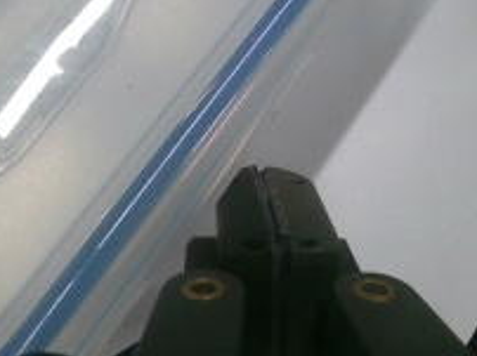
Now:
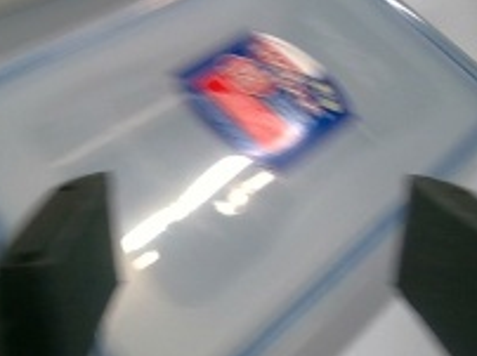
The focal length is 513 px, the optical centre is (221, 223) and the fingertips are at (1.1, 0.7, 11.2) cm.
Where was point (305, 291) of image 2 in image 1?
[194, 100]
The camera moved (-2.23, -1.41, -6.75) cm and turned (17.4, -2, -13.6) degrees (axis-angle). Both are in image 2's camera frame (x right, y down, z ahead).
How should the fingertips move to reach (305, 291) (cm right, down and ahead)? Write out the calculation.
Match in image 1: (194, 100)
Lens distortion: small
Without the rotation = (194, 100) rotated by (-17.4, 2, 13.6) degrees = (223, 256)
Parallax in x = 223 − 305 = -82 px
Pixels from centre = 223 − 221 = 2 px
Depth = (focal length × move right − pixels from centre × move ahead) ÷ parallax = (513 × (-2.23) − 2 × (-6.75)) ÷ (-82) = (-1143.99 − (-13.5)) ÷ (-82) = -1130.49 ÷ (-82) = 13.8 cm
Right of the camera = (x − centre x) × depth ÷ focal length = (305 − 221) × 13.8 ÷ 513 = 2.3 cm
Down from the camera = (y − centre y) × depth ÷ focal length = (291 − 223) × 13.8 ÷ 513 = 1.8 cm
Offset = (right, down, depth) − fingertips = (2.3, 1.8, 13.8) − (1.1, 0.7, 11.2) = (1.2, 1.1, 2.6) cm
If I closed now, would that point be between the fingertips? no
